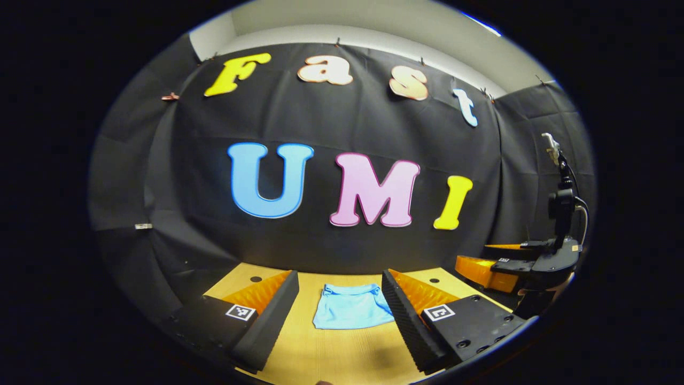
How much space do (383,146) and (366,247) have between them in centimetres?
47.1

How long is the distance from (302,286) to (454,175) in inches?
34.23

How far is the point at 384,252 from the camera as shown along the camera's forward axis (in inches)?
27.21

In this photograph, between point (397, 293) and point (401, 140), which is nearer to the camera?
point (397, 293)

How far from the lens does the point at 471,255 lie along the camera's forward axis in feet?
2.42

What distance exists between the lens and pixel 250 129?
54.7 centimetres

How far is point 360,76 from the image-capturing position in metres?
0.61

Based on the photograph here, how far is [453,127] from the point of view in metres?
0.66

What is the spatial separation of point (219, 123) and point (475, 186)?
125.3 cm

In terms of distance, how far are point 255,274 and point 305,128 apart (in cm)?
72.2

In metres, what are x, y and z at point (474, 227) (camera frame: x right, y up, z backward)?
(0.737, -0.203, -0.717)

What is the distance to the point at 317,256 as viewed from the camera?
0.67 meters

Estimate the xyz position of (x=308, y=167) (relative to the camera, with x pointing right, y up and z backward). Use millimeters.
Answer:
(-116, 113, -594)

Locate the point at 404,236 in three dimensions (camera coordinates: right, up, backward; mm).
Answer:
(272, -203, -683)

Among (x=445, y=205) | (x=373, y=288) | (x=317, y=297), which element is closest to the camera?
(x=317, y=297)

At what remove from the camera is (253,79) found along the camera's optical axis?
1.764 ft

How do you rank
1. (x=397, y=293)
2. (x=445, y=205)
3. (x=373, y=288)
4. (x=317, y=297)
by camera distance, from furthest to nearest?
(x=445, y=205) → (x=373, y=288) → (x=317, y=297) → (x=397, y=293)

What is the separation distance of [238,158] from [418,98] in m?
0.84

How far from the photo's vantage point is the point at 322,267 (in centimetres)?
68.6

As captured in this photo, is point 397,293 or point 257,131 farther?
point 257,131

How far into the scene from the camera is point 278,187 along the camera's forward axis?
58.2 cm

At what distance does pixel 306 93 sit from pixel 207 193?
0.62m

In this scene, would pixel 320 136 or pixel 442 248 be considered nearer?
pixel 320 136
